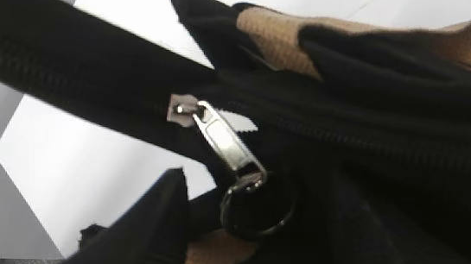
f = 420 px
Query: So is the bag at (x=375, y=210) left of the fingers, or right of them?
Result: right
